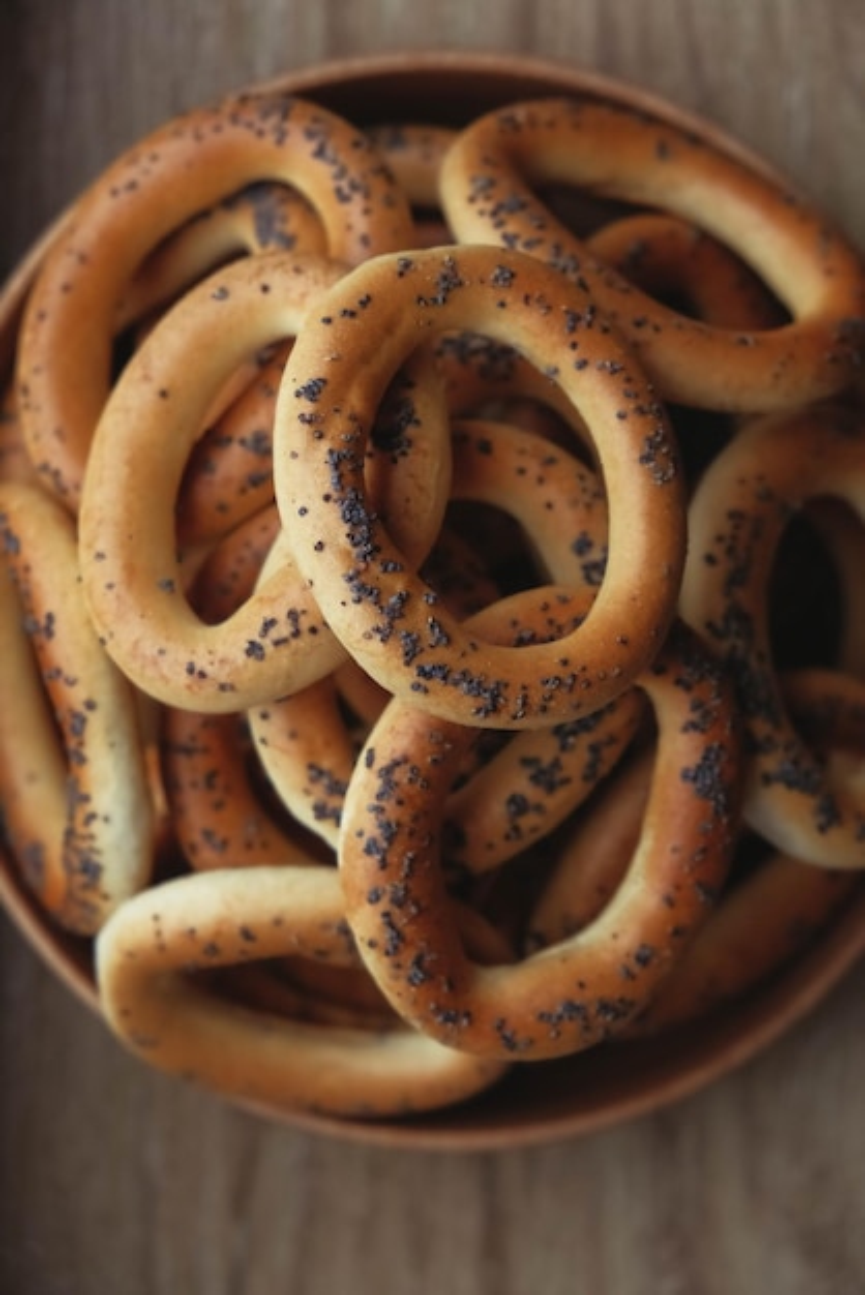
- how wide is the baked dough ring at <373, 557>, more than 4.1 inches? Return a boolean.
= False
